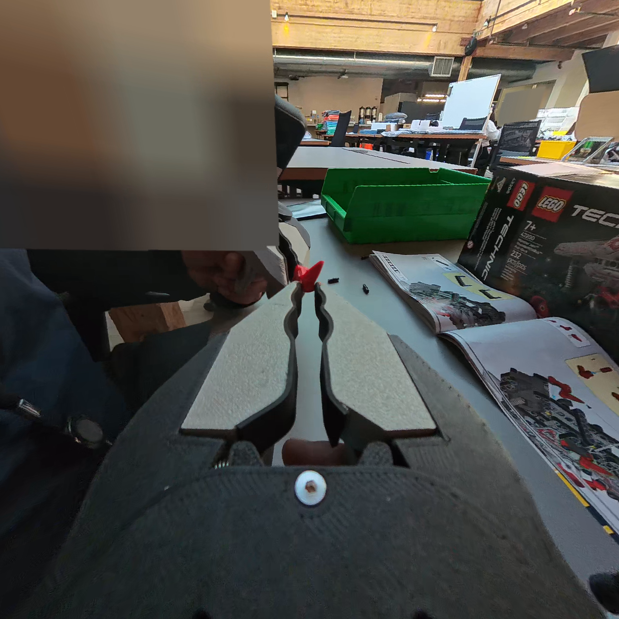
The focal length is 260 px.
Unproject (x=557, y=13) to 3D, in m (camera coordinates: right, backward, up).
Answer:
(4.570, -4.784, 5.448)

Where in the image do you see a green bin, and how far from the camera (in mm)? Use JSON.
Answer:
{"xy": [402, 204], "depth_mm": 444}

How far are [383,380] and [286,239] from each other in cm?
16.6

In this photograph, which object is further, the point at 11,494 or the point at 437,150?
the point at 437,150

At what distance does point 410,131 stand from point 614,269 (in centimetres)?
378.0

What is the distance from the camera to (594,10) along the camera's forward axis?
4412 millimetres

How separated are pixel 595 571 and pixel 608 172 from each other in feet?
1.211

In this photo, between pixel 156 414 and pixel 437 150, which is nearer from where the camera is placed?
pixel 156 414

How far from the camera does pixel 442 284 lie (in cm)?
35.4

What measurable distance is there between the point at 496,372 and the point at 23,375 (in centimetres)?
37.8

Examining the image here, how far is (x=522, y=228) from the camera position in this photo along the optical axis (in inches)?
11.91

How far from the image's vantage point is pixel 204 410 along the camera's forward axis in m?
0.068

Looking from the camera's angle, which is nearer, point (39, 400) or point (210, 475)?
point (210, 475)

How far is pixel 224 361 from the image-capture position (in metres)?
0.083

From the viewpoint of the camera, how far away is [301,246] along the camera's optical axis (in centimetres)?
22.0

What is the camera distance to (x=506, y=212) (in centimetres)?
32.4

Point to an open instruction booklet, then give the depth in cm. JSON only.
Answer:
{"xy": [469, 301], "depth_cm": 30.5}

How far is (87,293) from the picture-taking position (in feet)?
1.125

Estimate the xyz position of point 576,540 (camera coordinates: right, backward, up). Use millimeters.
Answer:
(143, -140, -124)
